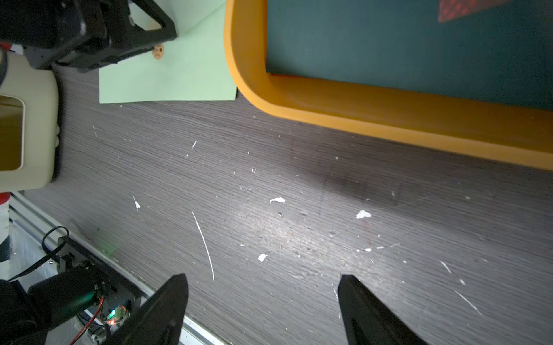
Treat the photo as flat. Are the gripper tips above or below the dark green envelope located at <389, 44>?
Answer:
below
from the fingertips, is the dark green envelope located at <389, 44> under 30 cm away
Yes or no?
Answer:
yes
